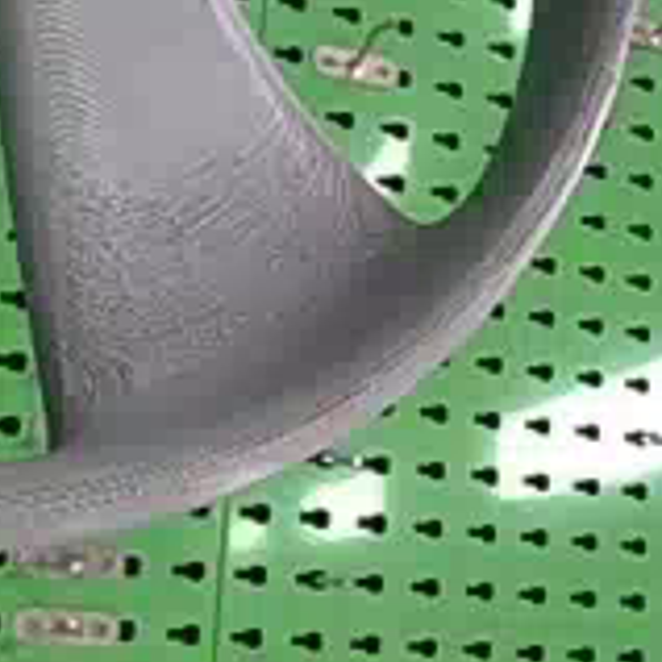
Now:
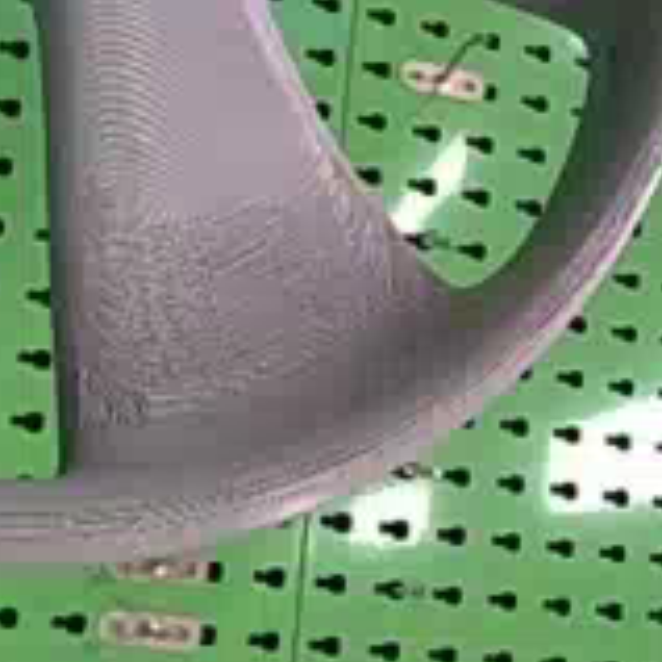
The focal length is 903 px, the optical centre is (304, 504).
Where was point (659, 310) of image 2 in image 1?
[576, 294]
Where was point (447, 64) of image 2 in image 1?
[360, 49]
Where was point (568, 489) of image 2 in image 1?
[489, 474]
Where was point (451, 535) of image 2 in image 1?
[372, 522]
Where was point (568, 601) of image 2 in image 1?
[490, 586]
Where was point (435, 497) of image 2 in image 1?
[355, 486]
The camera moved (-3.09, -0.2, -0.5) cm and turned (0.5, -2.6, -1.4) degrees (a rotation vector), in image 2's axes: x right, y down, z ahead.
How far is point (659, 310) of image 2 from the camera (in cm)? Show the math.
Match in image 1: (576, 294)
Lens distortion: small
With the camera's turn undone = (576, 294) rotated by (-0.5, 2.6, 1.4) degrees = (626, 306)
Disparity in x = 626 - 659 = -33 px
Pixels from centre = 626 - 304 = 322 px
Depth = (focal length × move right - pixels from centre × move ahead) / disparity = (903 × (-3.09) - 322 × (-0.5)) / (-33) = (-2790.27 - (-161)) / (-33) = -2629.27 / (-33) = 79.7 cm
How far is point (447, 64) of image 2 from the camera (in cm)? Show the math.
Match in image 1: (360, 49)
Lens distortion: small
With the camera's turn undone = (360, 49) rotated by (-0.5, 2.6, 1.4) degrees = (412, 59)
Disparity in x = 412 - 447 = -35 px
Pixels from centre = 412 - 304 = 108 px
Depth = (focal length × move right - pixels from centre × move ahead) / disparity = (903 × (-3.09) - 108 × (-0.5)) / (-35) = (-2790.27 - (-54)) / (-35) = -2736.27 / (-35) = 78.2 cm
